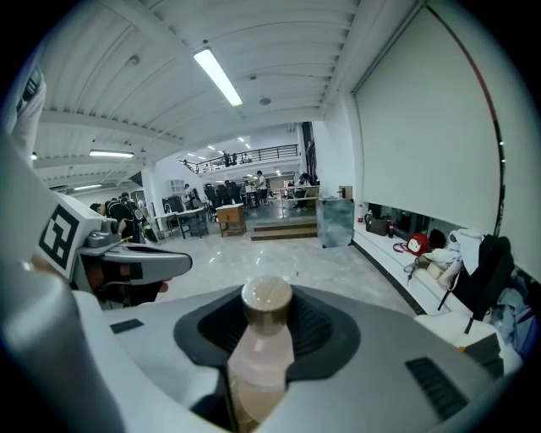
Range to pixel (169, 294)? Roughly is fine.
About 119 cm from the camera.

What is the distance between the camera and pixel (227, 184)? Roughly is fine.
Its depth is about 348 cm.

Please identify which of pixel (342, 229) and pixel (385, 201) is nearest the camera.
pixel (385, 201)

